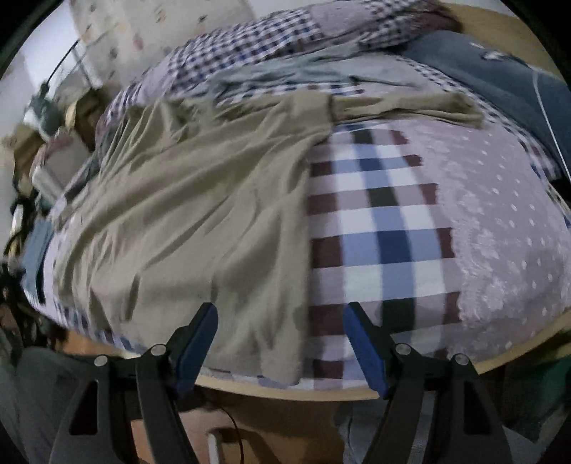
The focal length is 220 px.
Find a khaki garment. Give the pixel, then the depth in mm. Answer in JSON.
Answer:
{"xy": [200, 214], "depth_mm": 209}

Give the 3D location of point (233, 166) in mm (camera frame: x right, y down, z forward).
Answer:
(-52, -86, 223)

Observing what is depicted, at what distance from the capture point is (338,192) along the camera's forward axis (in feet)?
0.587

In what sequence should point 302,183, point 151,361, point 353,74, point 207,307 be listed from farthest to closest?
point 353,74
point 302,183
point 207,307
point 151,361

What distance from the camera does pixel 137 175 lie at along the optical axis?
0.921 feet

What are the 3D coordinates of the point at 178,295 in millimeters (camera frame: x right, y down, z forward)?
(-89, 42, 170)

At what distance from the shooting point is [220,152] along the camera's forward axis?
0.792ft

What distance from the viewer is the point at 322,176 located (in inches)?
7.65

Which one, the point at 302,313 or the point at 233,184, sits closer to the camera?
the point at 302,313

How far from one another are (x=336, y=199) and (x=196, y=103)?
0.349 m

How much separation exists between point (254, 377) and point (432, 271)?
16.5cm

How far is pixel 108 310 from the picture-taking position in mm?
189

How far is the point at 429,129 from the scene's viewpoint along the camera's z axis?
20.0 cm

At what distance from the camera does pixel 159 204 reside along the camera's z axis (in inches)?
9.16

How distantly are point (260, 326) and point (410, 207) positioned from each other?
149 mm

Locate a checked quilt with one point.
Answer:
(232,54)

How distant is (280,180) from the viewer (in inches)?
7.74

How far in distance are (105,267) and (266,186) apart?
0.232 meters

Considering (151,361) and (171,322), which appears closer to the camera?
(151,361)

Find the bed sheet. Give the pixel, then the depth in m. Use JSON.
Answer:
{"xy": [393, 232], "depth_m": 0.146}

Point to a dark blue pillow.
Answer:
(500, 82)
